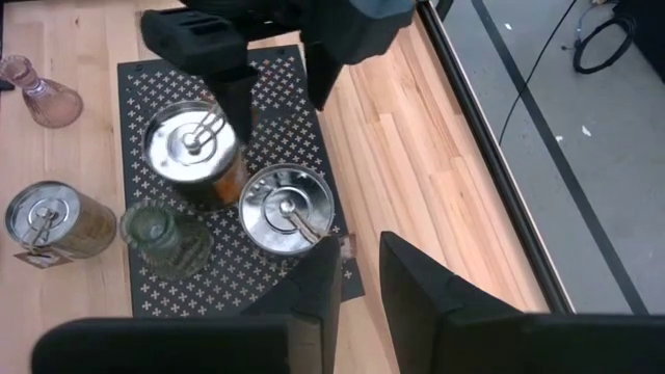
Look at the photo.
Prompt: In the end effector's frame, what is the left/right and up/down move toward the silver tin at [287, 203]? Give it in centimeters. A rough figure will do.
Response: left: 4 cm / down: 5 cm

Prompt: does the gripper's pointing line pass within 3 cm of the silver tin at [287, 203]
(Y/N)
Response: N

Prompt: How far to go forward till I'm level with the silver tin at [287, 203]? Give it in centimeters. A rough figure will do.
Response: approx. 16 cm

